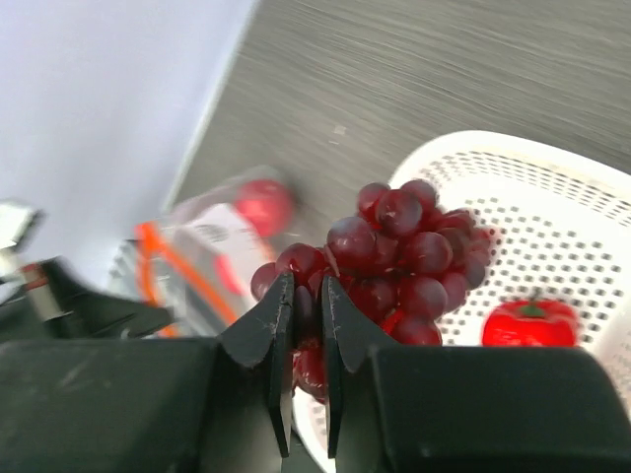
Question: Give me the direct distance from pixel x=420, y=102 to the dark purple-red grapes located at x=394, y=261. (Unit: centimetres) Leave out the unit.
Answer: 34.3

Question: How far off is pixel x=418, y=78 from whoever took this picture, in centimetres? Leave out the unit.
Answer: 45.3

Question: Looking at this photo, what's the depth of the dark purple-red grapes located at x=394, y=261, in centimetres? Leave out the unit.
Answer: 16.4

Question: Which is nearer in depth, pixel x=506, y=342 or pixel x=157, y=326?
Answer: pixel x=506, y=342

Question: What's the depth of pixel x=544, y=160 in this frame, in centimetres? Leave out the unit.
Answer: 30.9

Question: Quick one: depth of pixel x=467, y=103, in centimetres? Leave out the unit.
Answer: 42.1

Question: Please report the distance between the lens and pixel x=420, y=102. (Unit: centimetres) Leave out the unit.
Answer: 45.0

